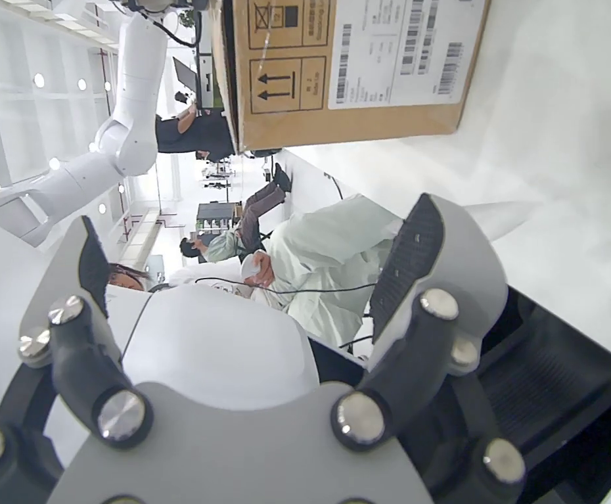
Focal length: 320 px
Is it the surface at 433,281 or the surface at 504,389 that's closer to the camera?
the surface at 433,281

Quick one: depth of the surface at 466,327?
roughly 8.7 cm

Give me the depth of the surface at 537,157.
roughly 18.5 cm

